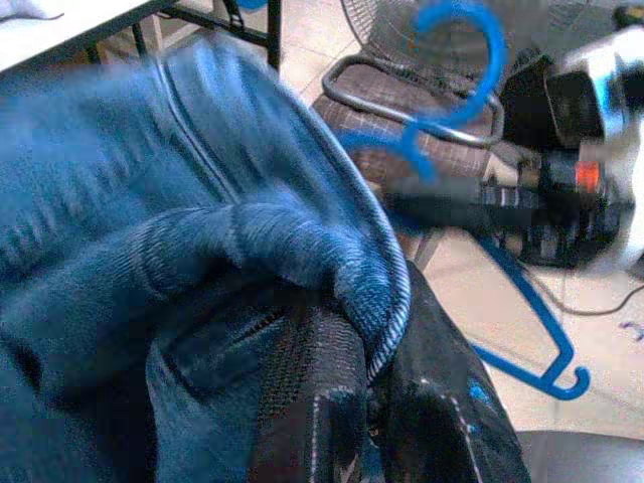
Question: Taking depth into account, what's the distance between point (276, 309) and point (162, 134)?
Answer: 6.7 cm

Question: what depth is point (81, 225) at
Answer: 12.2 cm

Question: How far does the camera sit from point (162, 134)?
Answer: 12.1 cm

